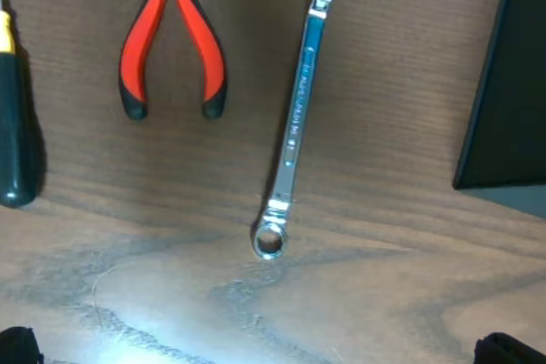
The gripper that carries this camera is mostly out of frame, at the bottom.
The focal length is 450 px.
What tool-frame translation puts the tip on the screwdriver seen at x=3, y=101? A rough figure will do.
Left: 12 centimeters, up: 2 centimeters, forward: 14 centimeters
How far must I translate sideways so my jaws align with the wrench seen at x=294, y=106? A rough figure will do.
Right: 2 centimeters
So how far away from us is the wrench seen at x=294, y=106 in this picture? A rough figure will do.
About 24 centimeters
